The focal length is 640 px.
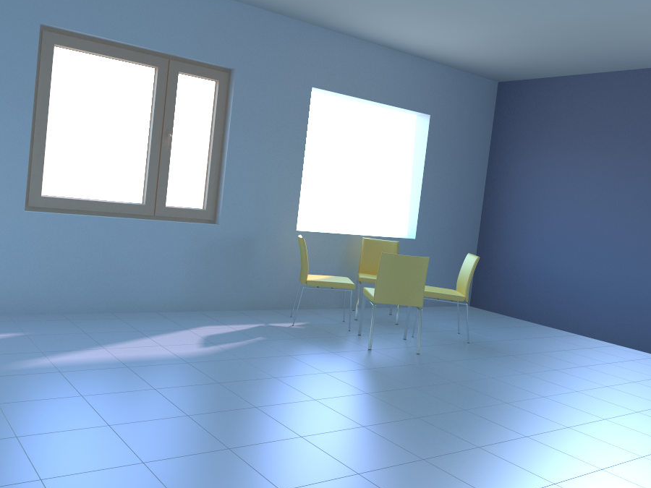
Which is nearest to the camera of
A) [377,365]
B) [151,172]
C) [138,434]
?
[138,434]

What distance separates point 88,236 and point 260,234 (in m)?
1.44

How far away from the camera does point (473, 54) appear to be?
19.4 feet

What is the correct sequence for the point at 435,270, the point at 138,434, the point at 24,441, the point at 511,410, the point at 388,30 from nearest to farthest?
the point at 24,441, the point at 138,434, the point at 511,410, the point at 388,30, the point at 435,270

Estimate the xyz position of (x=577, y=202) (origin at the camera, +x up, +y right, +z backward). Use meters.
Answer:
(0.40, 2.44, -6.21)

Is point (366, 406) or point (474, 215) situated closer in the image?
point (366, 406)

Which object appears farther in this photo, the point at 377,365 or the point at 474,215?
the point at 474,215

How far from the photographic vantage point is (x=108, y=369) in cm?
341

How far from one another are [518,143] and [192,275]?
3.76m

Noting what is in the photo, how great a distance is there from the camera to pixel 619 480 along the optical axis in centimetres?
270

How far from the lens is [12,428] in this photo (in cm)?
253

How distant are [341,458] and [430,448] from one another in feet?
1.49

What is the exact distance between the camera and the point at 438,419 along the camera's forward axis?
3.21 m

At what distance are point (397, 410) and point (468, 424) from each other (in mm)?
356

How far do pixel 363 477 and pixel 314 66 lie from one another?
13.0 ft

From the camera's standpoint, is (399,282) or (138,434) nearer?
(138,434)

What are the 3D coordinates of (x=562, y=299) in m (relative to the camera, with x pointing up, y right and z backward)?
(-0.54, 2.32, -6.29)

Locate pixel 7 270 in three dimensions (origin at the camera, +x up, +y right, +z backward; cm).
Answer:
(-18, -214, -432)

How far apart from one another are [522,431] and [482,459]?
0.51m

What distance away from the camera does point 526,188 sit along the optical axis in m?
6.68

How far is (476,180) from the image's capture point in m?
7.01

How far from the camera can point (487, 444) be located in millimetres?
2948

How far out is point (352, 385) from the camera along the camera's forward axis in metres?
3.63
